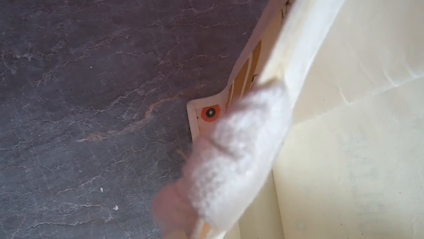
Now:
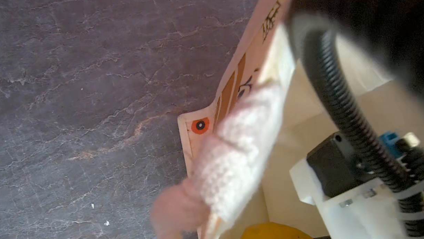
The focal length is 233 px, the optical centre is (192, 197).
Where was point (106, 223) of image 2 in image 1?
[115, 208]
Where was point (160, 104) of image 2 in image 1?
[172, 85]
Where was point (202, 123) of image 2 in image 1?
[212, 111]
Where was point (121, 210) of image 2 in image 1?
[130, 195]
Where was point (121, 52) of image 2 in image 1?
[132, 29]
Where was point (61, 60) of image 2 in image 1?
[69, 35]
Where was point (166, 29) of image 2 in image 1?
[180, 5]
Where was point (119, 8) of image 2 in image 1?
out of view
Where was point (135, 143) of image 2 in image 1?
[146, 126]
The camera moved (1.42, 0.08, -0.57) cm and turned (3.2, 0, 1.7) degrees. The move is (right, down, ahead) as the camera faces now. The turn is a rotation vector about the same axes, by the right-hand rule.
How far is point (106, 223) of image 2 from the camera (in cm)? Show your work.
Match in image 1: (115, 208)
Lens distortion: small
With the camera's turn undone = (115, 208) rotated by (-3.2, 0, -1.7) degrees = (115, 223)
Shift in x = 115 - 106 = 9 px, too small to triangulate
Depth ≈ 31.6 cm
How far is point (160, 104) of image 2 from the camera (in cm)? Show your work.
Match in image 1: (172, 85)
Lens distortion: small, but non-square pixels can throw off triangulation
Depth ≈ 33.1 cm
